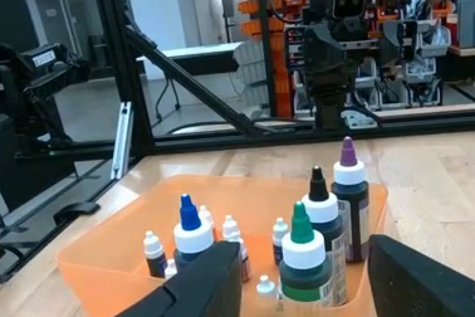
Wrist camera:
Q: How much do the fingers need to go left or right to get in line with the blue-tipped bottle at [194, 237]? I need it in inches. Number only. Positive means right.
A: -2.5
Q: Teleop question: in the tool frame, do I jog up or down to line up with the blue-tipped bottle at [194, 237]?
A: down
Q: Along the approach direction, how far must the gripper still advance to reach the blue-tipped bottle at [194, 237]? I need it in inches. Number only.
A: 6.6
